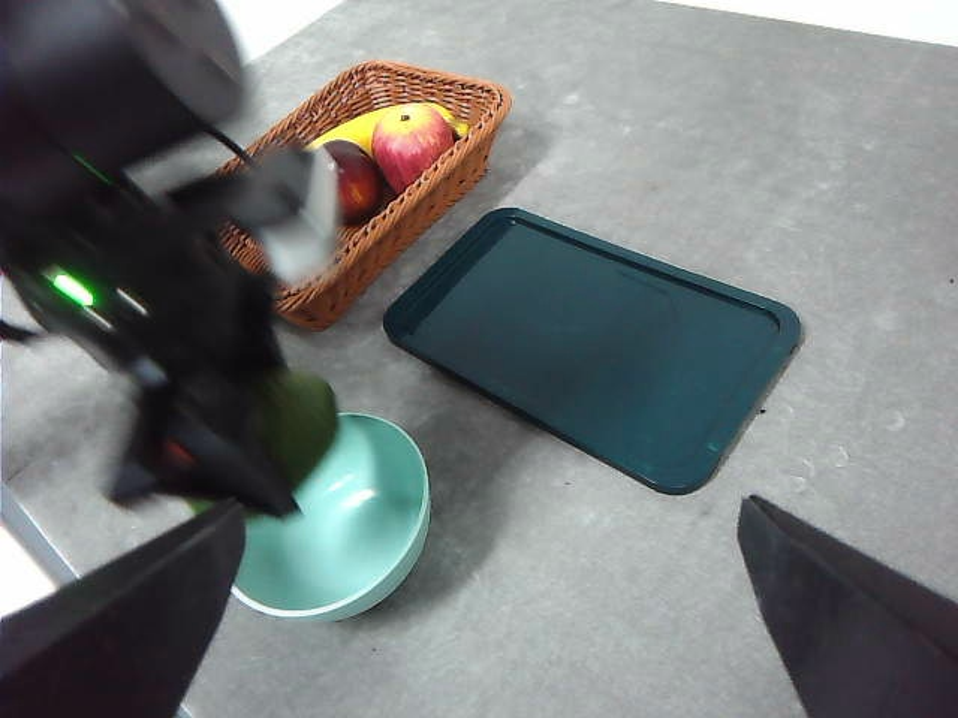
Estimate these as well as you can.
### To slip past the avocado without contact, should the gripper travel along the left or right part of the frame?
right

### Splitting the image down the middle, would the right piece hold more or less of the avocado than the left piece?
less

